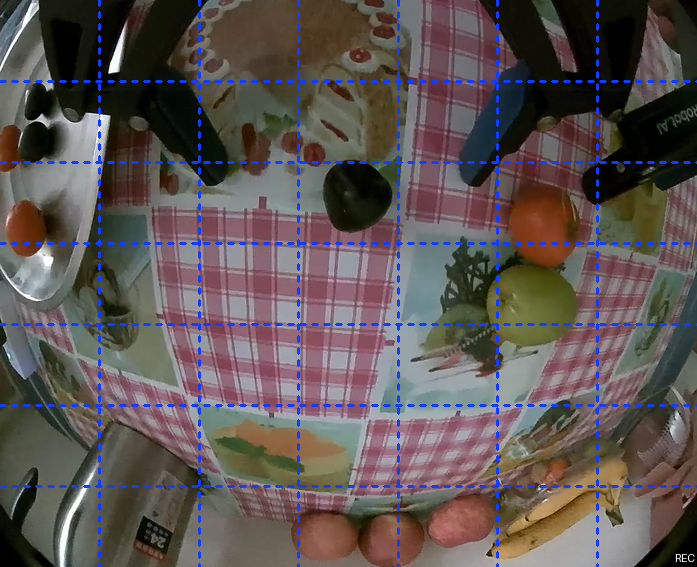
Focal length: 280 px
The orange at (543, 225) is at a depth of 4 inches.
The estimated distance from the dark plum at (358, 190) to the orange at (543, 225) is 3 inches.
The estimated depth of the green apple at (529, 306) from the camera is 4 inches.
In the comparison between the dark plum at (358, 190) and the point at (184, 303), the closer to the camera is the dark plum at (358, 190).
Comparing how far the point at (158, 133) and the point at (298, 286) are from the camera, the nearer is the point at (158, 133).
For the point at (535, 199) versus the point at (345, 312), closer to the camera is the point at (535, 199).
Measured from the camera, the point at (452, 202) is 5 inches away.
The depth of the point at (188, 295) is 5 inches.
